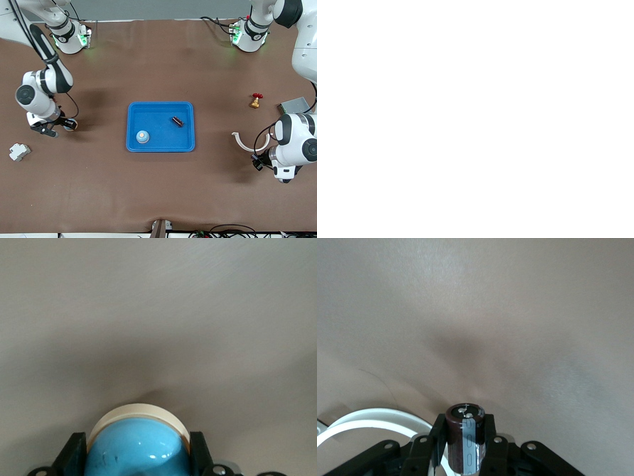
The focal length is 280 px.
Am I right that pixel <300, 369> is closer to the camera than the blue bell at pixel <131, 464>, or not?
Nope.

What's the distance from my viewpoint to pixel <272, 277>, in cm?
Roughly 16.8 cm from the viewpoint.

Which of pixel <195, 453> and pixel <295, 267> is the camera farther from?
I think pixel <295, 267>.

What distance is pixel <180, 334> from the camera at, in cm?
17.3 cm, roughly.

